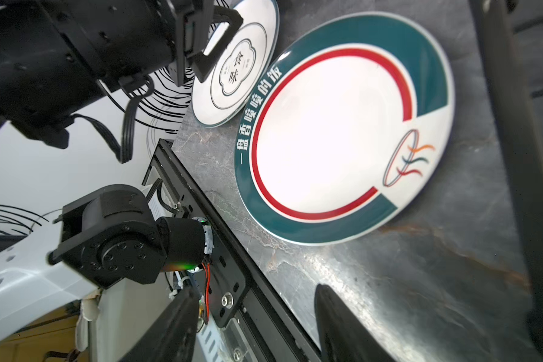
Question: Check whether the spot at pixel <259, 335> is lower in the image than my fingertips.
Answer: Yes.

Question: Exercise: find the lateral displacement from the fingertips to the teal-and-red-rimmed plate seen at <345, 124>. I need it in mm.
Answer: Just about 79 mm to the right.

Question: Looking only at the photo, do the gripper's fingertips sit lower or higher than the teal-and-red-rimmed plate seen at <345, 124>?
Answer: In the photo, the gripper's fingertips appear lower than the teal-and-red-rimmed plate seen at <345, 124>.

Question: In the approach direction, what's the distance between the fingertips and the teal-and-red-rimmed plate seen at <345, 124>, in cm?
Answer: The teal-and-red-rimmed plate seen at <345, 124>: 12.3 cm.

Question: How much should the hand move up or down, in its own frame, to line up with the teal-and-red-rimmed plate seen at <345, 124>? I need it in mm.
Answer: Move the gripper 48 mm up.

